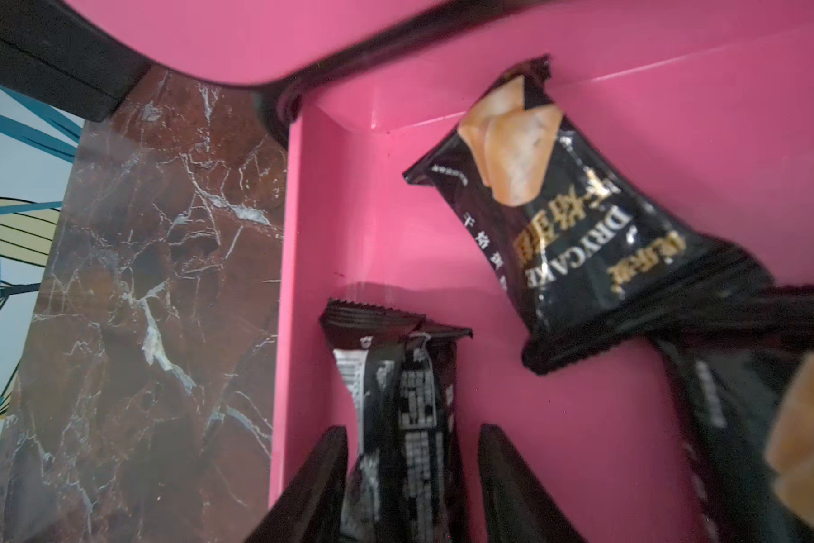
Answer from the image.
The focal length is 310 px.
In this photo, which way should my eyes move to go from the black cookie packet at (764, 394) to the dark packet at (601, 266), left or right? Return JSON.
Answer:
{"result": "left"}
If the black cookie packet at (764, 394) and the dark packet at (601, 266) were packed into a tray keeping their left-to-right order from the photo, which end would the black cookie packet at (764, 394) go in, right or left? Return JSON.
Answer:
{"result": "right"}
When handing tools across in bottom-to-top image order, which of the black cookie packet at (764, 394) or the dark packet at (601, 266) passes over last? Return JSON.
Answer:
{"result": "the dark packet"}
